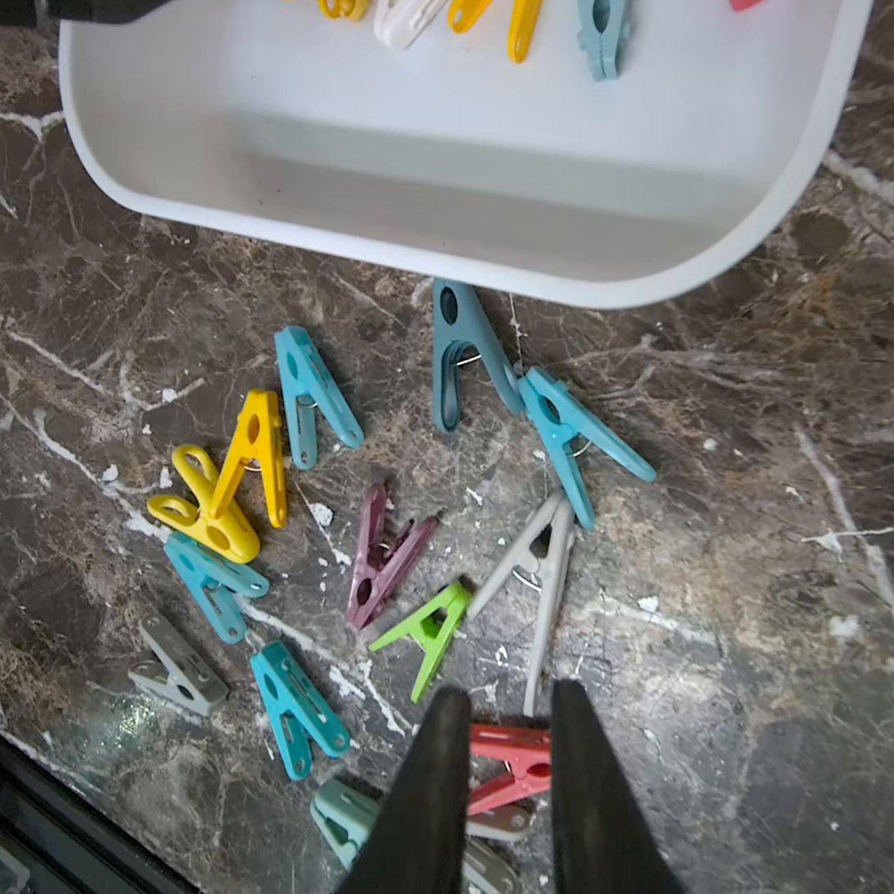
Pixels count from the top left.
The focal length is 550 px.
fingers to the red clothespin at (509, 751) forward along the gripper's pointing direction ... 0.067 m
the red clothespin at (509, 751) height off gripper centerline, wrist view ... down: 0.114 m
